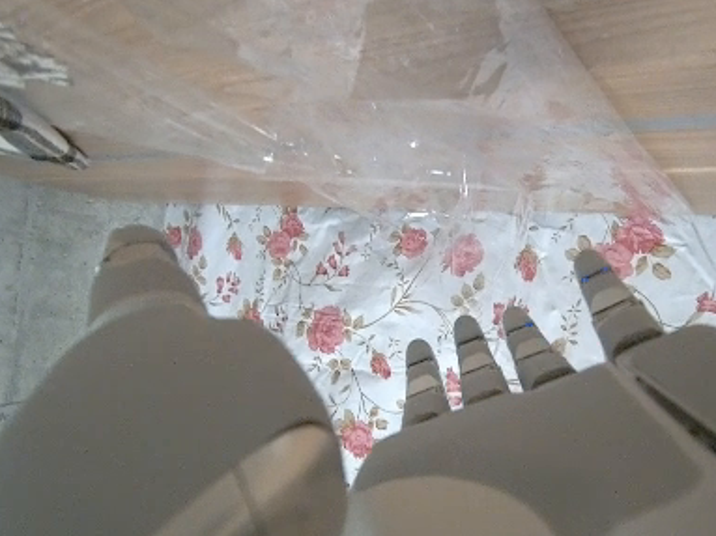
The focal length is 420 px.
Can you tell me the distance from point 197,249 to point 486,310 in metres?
0.641

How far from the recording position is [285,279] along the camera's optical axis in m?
0.824

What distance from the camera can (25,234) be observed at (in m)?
0.928

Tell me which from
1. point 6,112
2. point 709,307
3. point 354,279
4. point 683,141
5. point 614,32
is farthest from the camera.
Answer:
point 354,279

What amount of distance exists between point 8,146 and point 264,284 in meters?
0.422

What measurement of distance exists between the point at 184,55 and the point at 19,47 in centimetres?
11.0

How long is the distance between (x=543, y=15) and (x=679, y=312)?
43.3cm

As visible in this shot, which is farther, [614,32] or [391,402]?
[391,402]

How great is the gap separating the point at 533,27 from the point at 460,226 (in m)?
0.460

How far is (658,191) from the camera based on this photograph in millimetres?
370

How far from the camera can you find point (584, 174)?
359mm

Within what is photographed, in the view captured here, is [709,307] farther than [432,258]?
No

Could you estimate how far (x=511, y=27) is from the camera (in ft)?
0.592

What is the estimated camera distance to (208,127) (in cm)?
39.9

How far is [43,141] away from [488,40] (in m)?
0.462

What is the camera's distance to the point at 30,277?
3.077ft

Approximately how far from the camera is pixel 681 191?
36.1 centimetres

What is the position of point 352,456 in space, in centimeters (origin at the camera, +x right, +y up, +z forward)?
(-0.5, -29.3, 69.2)

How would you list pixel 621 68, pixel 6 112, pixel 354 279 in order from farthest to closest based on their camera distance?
1. pixel 354 279
2. pixel 6 112
3. pixel 621 68

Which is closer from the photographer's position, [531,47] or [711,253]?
[531,47]

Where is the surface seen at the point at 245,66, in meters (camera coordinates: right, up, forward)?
(-0.064, 0.110, 0.270)

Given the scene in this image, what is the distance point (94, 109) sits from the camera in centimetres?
40.9

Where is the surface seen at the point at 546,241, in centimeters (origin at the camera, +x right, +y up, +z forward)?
(26.7, 3.4, 55.3)
